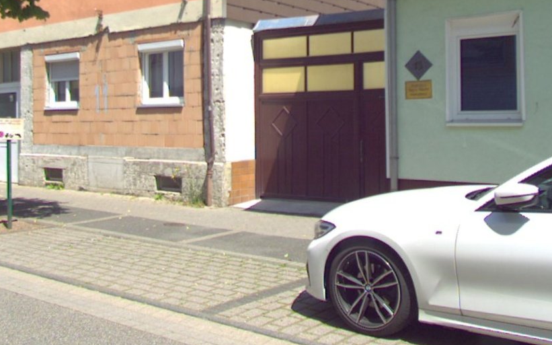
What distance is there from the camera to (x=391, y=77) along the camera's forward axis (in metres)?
11.0

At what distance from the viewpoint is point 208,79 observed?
1176cm

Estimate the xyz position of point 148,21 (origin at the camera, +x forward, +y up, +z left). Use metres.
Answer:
(12.64, 2.84, 2.45)

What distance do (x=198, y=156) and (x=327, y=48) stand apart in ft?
9.78

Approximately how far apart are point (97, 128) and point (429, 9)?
24.6 ft

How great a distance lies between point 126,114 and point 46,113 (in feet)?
8.92

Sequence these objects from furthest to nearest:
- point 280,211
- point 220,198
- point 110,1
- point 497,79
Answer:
point 110,1 > point 220,198 > point 280,211 > point 497,79

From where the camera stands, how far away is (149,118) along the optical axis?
1278 centimetres

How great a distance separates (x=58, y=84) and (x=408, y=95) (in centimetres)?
890

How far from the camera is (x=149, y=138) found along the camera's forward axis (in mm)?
12846

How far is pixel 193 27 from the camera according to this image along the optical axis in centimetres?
1199

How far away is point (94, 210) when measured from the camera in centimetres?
1100

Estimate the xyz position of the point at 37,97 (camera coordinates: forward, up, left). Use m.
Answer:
(14.96, 1.67, 5.44)

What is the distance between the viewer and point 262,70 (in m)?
12.3

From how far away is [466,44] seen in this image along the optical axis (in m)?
9.31

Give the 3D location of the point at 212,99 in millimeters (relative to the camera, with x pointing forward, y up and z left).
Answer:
(11794, 1251, 1128)

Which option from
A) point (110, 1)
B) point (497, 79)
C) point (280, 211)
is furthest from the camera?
point (110, 1)

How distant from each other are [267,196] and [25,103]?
6.58 metres

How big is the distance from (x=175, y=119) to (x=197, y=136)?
625 millimetres

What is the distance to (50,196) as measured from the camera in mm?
13257

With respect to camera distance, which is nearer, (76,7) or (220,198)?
(220,198)

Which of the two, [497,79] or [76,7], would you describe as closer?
[497,79]

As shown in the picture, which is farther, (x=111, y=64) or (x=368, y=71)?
(x=111, y=64)
